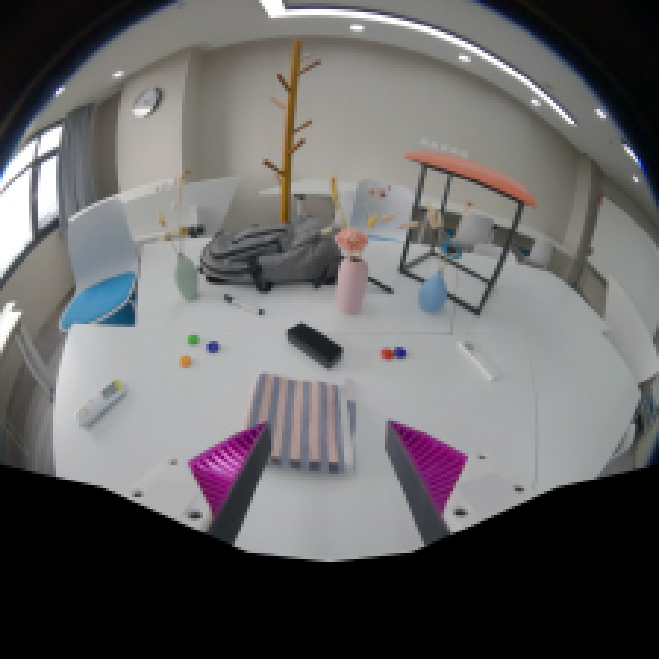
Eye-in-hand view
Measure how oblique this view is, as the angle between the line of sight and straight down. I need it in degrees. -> approximately 49 degrees
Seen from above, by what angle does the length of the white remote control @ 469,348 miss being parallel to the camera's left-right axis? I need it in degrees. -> approximately 63 degrees
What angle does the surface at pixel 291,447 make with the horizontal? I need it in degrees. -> approximately 8 degrees
